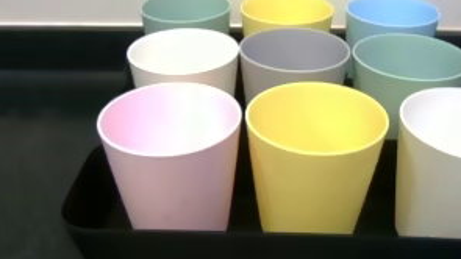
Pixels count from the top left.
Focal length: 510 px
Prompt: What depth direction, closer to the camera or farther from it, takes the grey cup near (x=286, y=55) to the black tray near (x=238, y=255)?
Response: closer

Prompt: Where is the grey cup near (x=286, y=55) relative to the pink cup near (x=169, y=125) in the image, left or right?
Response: right

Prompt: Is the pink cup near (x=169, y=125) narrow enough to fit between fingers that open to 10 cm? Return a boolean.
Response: true

